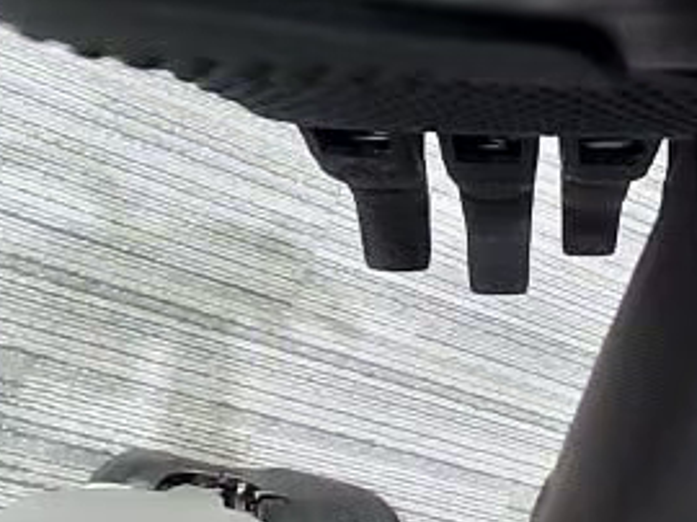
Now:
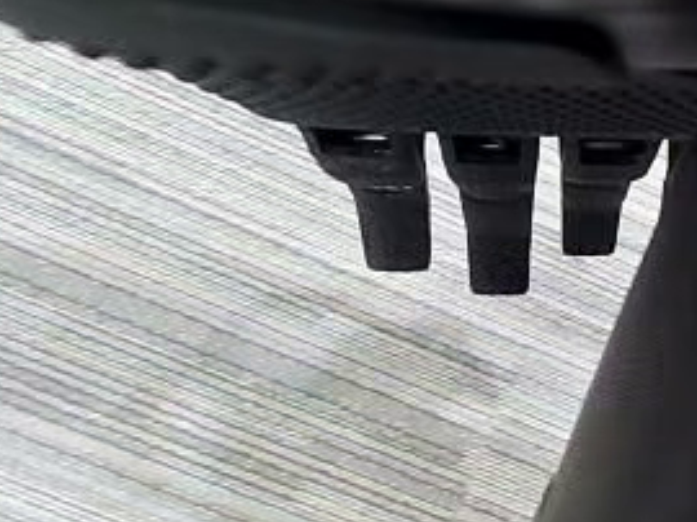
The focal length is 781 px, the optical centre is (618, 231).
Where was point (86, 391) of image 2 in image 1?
out of view
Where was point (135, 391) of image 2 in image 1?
out of view
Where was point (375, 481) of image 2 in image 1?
hidden
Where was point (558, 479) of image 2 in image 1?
on the gripper
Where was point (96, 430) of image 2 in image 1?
hidden
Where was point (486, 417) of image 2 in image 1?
hidden
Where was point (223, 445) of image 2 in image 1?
hidden
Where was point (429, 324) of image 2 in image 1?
out of view
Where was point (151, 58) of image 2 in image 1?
on the gripper
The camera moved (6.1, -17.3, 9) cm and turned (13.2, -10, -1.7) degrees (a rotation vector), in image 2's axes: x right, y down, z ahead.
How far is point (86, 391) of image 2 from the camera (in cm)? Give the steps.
Same point in image 1: out of view, so can't triangulate
Depth by eye ≈ 55.5 cm
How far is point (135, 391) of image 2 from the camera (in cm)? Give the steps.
Same point in image 1: out of view, so can't triangulate
Depth by eye ≈ 56.3 cm
